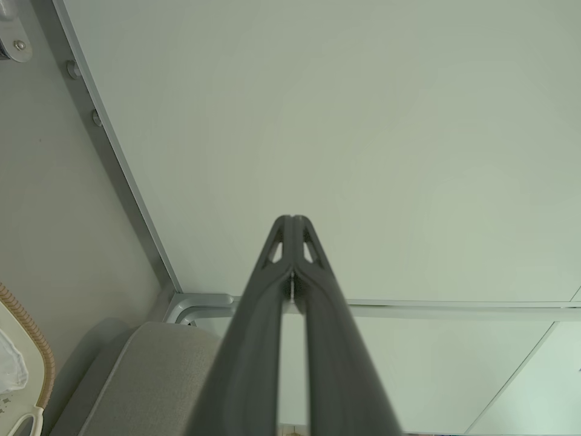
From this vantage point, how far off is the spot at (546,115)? 0.505 m.
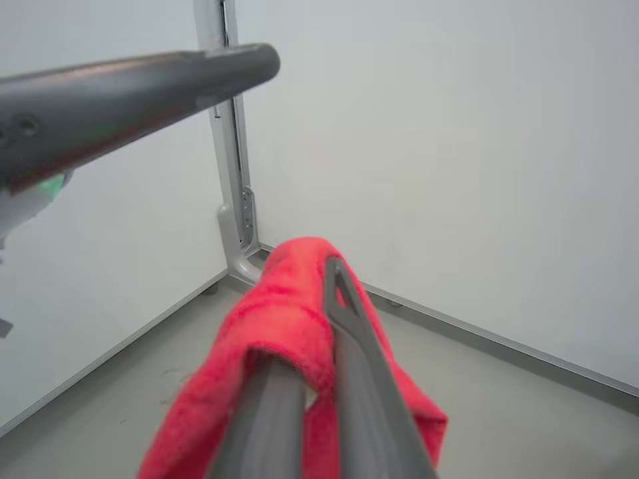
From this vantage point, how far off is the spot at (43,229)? 0.436 m.
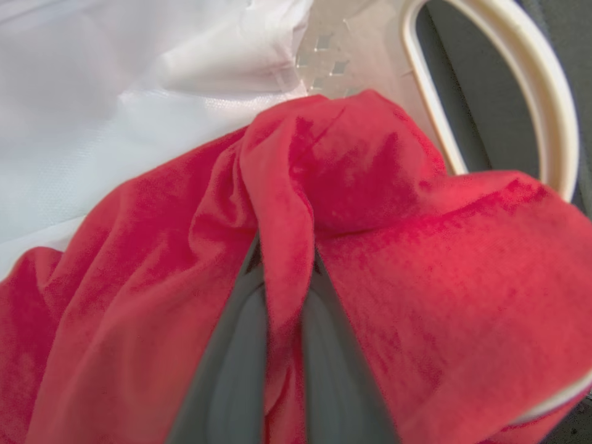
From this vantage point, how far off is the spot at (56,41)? 0.090 m.
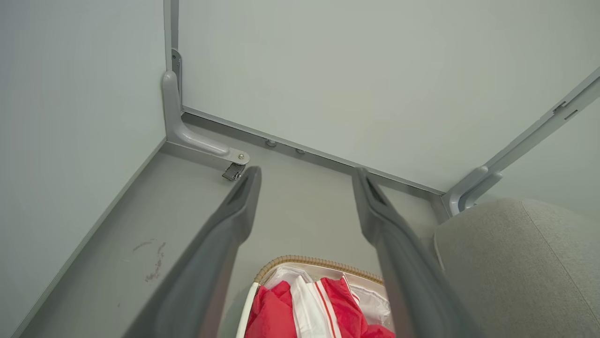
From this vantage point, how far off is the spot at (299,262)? 0.398 m.
